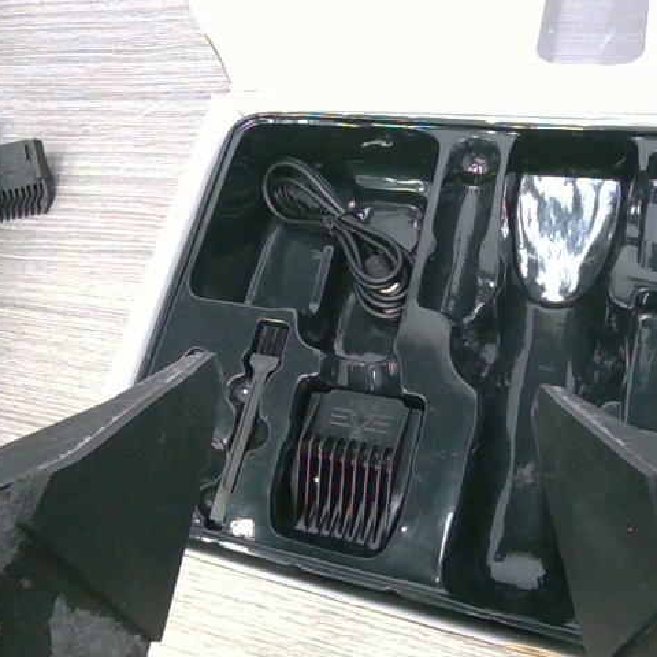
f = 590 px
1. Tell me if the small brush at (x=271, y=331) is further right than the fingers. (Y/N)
N
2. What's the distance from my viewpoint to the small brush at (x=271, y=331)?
24.5 centimeters
